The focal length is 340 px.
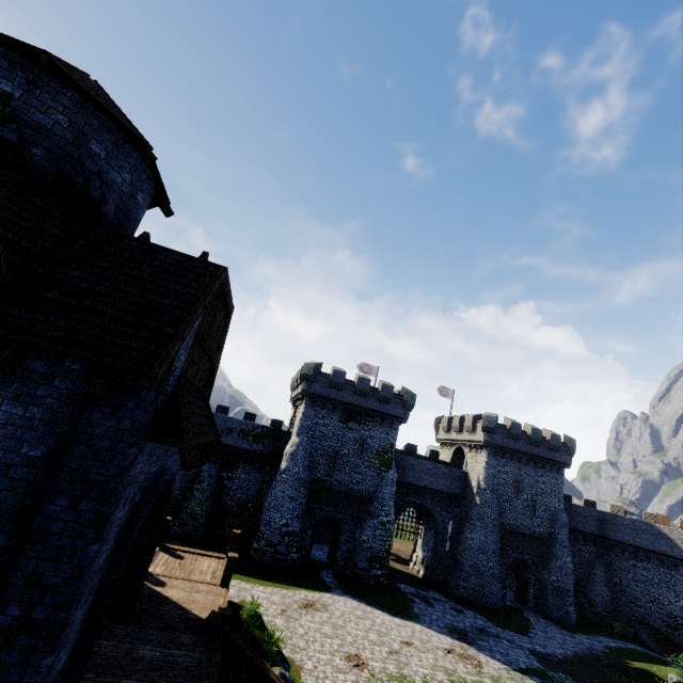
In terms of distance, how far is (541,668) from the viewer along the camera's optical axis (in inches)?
820

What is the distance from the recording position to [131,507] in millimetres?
6883

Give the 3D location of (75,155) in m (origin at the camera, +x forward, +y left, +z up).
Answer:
(8.03, 6.26, 4.38)

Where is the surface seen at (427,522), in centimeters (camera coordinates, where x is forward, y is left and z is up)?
(3756, -945, -1990)

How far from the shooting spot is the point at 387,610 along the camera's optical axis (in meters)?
24.1

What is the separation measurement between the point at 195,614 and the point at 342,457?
22.6m

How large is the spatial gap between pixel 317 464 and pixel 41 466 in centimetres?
2736

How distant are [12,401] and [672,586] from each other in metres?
51.5

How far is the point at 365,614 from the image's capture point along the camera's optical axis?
22297 millimetres

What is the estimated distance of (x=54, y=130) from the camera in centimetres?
770

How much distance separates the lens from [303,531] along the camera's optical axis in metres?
29.6

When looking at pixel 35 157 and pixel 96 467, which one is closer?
pixel 96 467

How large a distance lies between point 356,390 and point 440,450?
1873 centimetres

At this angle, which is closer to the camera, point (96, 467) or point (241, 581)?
point (96, 467)

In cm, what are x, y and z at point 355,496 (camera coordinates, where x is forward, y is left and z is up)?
(3111, -131, -1415)

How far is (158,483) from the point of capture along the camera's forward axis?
25.6 feet

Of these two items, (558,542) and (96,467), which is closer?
(96,467)

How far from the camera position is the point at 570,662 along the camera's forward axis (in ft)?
77.5

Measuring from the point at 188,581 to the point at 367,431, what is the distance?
22.7 m

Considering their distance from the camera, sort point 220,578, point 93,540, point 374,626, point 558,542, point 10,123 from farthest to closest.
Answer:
1. point 558,542
2. point 374,626
3. point 220,578
4. point 10,123
5. point 93,540

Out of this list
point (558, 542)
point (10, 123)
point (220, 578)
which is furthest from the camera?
point (558, 542)

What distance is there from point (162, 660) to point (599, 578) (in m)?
45.5

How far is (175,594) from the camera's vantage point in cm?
1070
